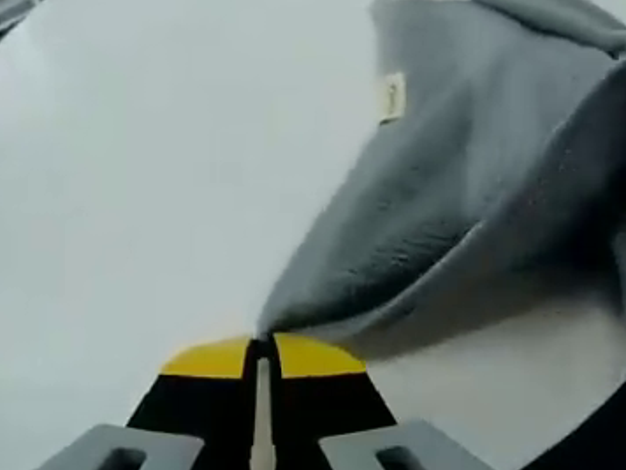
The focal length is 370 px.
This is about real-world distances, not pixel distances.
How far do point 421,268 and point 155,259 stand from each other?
11.4 centimetres

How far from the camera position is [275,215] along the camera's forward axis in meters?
0.170

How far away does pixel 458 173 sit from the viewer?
0.153 m

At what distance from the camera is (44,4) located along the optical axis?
2.120 ft

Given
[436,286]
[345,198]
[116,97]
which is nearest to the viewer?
[436,286]

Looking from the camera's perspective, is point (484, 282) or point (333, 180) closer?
point (484, 282)

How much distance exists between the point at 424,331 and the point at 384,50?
0.680 ft

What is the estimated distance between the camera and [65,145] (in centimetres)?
22.3

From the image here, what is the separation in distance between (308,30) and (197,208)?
20.1 cm

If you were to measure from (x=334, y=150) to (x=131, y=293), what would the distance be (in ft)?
0.403

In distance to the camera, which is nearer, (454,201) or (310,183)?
(454,201)

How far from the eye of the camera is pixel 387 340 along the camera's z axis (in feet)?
0.439

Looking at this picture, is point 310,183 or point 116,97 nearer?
point 310,183

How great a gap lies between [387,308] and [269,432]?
0.193 ft

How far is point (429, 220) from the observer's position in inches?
5.50

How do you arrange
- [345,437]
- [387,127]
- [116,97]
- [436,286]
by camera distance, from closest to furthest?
[345,437], [436,286], [387,127], [116,97]

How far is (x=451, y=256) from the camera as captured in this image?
0.129m

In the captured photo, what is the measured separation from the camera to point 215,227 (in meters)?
0.168

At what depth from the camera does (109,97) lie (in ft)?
0.835

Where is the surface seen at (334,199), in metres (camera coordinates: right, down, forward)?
(0.010, -0.016, 0.168)

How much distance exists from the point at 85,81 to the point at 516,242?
0.361 metres

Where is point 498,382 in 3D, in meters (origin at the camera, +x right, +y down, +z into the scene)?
(0.069, 0.055, 0.117)

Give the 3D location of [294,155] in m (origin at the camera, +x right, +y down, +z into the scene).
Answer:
(-0.009, -0.041, 0.192)
